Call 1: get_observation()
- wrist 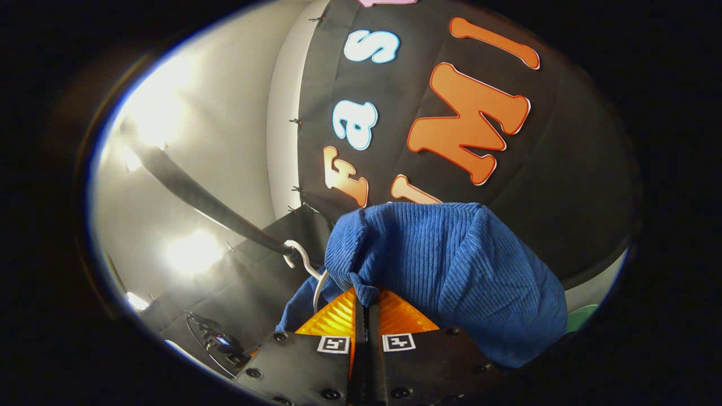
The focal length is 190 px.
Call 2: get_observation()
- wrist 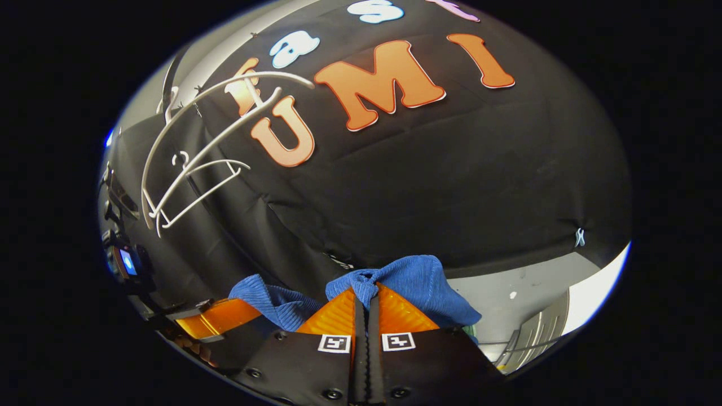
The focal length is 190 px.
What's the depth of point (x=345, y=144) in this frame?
It's roughly 65 centimetres from the lens.
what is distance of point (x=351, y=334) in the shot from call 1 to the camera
Close to 7 centimetres.
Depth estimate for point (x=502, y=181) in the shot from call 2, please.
57 centimetres.
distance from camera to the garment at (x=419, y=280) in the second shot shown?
Roughly 14 centimetres from the viewpoint.
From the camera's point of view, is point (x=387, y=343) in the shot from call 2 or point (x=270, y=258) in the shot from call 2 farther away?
Point (x=270, y=258) in the shot from call 2, by depth.
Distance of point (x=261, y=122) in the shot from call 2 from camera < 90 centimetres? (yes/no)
yes
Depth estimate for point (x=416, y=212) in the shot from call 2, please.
Around 77 centimetres.
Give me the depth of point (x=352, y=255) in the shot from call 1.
About 13 centimetres from the camera.
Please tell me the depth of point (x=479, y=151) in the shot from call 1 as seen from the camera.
The depth is 45 centimetres.
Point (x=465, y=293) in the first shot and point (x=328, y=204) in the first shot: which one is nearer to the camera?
Point (x=465, y=293) in the first shot, it seems.
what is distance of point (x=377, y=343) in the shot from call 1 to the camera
The camera is 6 centimetres from point (x=377, y=343) in the shot from call 1.
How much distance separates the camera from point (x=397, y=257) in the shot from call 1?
14 centimetres or so.
